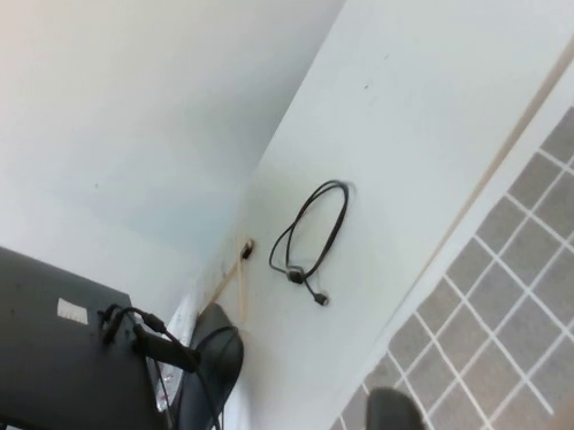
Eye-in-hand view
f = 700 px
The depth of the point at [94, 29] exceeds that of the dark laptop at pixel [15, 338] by 36.8 cm.
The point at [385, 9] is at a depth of 97.3 cm.
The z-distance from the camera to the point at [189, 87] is 124.7 cm.
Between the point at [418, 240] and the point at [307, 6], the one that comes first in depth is the point at [418, 240].
